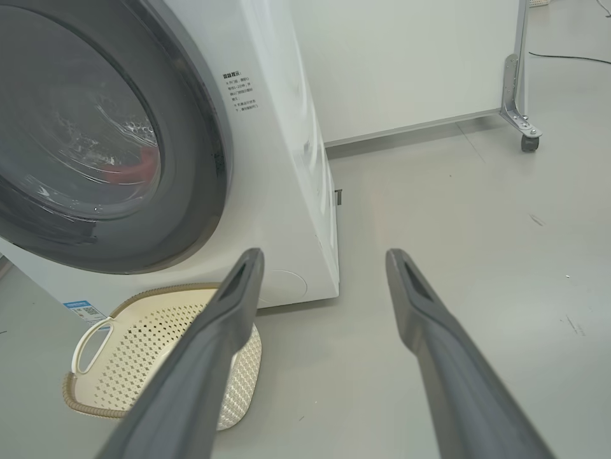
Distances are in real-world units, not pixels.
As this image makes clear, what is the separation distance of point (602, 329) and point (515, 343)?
134mm

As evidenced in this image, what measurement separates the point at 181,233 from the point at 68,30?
0.854 feet

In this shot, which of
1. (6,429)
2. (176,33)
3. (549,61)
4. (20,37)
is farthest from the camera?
(549,61)

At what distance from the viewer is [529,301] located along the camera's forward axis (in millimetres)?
525

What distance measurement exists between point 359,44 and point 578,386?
2.733ft

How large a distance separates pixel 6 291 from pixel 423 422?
1.250 meters

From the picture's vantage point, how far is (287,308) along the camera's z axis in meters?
0.634

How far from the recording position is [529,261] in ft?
1.920

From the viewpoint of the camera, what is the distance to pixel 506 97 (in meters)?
0.873

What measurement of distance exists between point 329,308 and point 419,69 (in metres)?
0.684

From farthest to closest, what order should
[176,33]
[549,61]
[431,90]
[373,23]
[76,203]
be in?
1. [549,61]
2. [431,90]
3. [373,23]
4. [76,203]
5. [176,33]

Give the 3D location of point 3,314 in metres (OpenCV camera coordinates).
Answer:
(-0.874, 0.246, 0.888)

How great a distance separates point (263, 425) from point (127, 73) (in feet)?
1.645

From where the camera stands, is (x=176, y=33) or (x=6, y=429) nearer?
(x=176, y=33)

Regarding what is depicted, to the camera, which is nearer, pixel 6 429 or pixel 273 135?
pixel 273 135

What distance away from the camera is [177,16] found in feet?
1.001

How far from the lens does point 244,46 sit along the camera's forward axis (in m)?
0.322

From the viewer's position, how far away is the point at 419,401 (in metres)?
0.450

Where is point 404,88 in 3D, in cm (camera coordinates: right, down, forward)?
(28.1, -39.9, 88.0)

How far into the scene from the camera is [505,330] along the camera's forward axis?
498 mm

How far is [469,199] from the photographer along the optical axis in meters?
0.752

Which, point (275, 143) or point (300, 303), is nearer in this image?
point (275, 143)

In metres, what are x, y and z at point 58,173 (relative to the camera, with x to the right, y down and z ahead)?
(-0.394, -0.089, 0.497)
